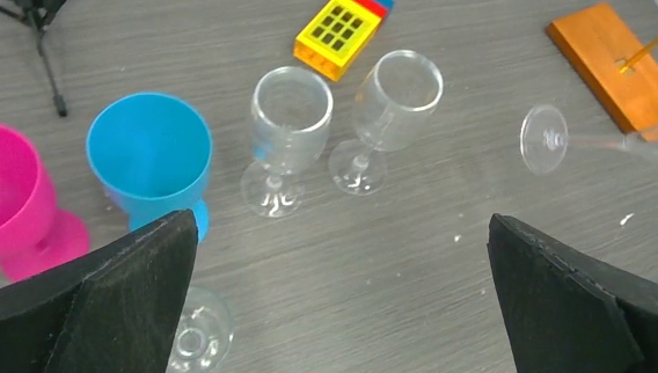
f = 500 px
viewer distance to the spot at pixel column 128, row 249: 4.4 inches
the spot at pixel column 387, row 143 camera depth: 17.4 inches
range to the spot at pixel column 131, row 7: 23.0 inches
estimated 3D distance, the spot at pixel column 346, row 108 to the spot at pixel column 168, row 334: 19.0 inches
